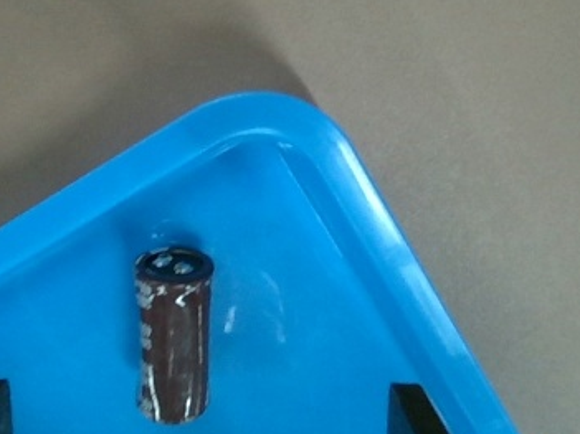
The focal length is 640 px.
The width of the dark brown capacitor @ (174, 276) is 24 millimeters.
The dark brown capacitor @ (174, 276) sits 224 millimeters from the camera.
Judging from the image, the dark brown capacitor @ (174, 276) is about 65 millimeters long.
